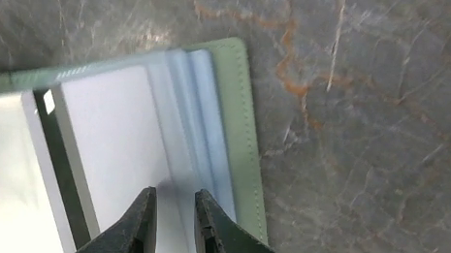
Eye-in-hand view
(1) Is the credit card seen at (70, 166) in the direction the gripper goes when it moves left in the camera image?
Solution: Yes.
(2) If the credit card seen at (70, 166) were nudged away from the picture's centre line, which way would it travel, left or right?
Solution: Left.
